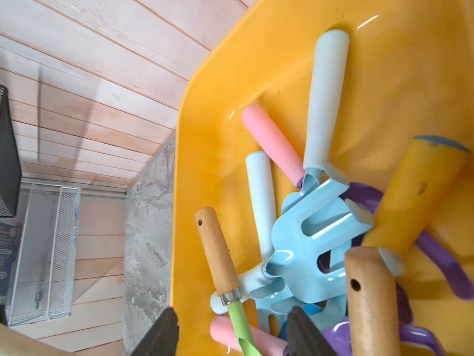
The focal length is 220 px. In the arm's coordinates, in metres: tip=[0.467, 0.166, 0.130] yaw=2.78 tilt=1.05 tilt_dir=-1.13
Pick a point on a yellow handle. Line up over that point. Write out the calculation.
Yellow handle: pixel (416, 191)
Going straight down, the gripper lands at: (336, 292)
Offset right in the image ≈ 0.049 m
Offset up in the image ≈ 0.056 m
Image right, in the arm's axes = (cos(yaw), sin(yaw)) = (cos(2.78), sin(2.78)) = (-0.935, 0.354)
Image up, in the arm's axes = (-sin(yaw), cos(yaw)) = (-0.354, -0.935)
Move = offset right × image right + offset up × image up = 0.049 × (-0.935, 0.354) + 0.056 × (-0.354, -0.935) = (-0.066, -0.035) m
New position = tip + move = (0.467, 0.166) + (-0.066, -0.035) = (0.401, 0.131) m
Length of the move = √((-0.066)² + (-0.035)²) = 0.075 m
Already lined up (within 0.02 m)? 0.075 ≥ 0.02, so no
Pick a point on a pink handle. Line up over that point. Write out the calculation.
Pink handle: pixel (224, 333)
Going straight down, the gripper lands at: (336, 292)
Offset right in the image ≈ -0.123 m
Offset up in the image ≈ -0.058 m
Image right, in the arm's axes = (cos(yaw), sin(yaw)) = (cos(2.78), sin(2.78)) = (-0.935, 0.354)
Image up, in the arm's axes = (-sin(yaw), cos(yaw)) = (-0.354, -0.935)
Move = offset right × image right + offset up × image up = -0.123 × (-0.935, 0.354) + (-0.058) × (-0.354, -0.935) = (0.136, 0.011) m
New position = tip + move = (0.467, 0.166) + (0.136, 0.011) = (0.603, 0.177) m
Length of the move = √(0.136² + 0.011²) = 0.136 m
Already lined up (within 0.02 m)? 0.136 ≥ 0.02, so no
